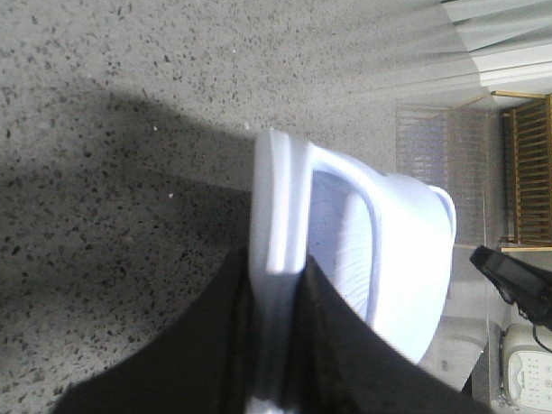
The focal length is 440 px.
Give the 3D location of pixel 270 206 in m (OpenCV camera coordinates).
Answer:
(-0.001, 0.000, 0.111)

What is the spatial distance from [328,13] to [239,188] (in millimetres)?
188

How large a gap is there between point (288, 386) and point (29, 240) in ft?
0.311

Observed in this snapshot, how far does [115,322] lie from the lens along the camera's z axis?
0.563 ft

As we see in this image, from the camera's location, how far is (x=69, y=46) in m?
0.155

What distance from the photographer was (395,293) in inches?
7.23

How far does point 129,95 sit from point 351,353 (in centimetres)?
14.3

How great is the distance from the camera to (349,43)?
0.380m

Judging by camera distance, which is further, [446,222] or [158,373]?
[446,222]

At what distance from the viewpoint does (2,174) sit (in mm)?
136

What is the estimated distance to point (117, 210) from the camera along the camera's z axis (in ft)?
0.565

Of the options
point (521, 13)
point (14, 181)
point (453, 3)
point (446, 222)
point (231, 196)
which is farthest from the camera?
point (521, 13)

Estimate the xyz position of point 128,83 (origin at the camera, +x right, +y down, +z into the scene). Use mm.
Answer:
(-59, -50, 176)

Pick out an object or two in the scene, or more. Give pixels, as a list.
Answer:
- wooden rack (530,170)

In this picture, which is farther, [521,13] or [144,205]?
[521,13]

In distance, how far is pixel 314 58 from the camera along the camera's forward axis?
1.054 feet

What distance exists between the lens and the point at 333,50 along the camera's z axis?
350mm

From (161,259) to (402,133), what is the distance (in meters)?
0.396
